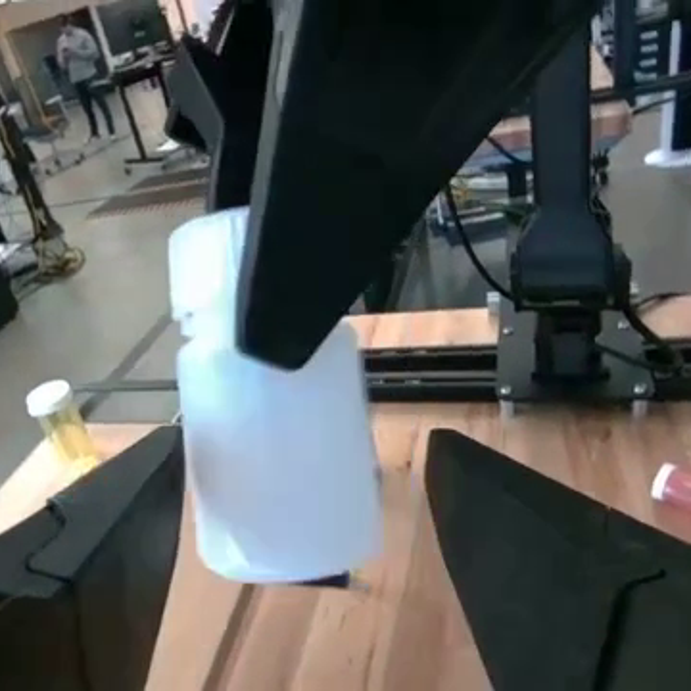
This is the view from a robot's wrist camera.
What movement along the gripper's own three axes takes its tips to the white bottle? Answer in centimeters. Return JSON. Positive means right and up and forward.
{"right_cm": -0.7, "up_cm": 0.3, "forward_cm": -0.2}

